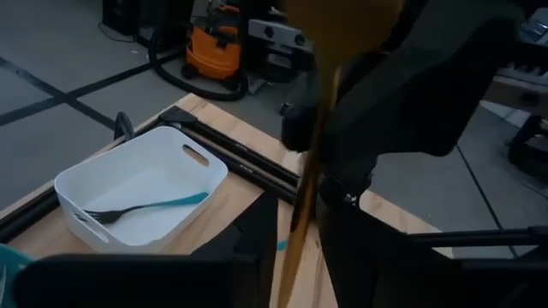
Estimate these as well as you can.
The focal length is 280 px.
L/R offset from the gripper to the white bin at pixel (x=137, y=185) ... left: 9 inches
TCP advance needed to reach the white bin at pixel (x=137, y=185) ... 12 inches
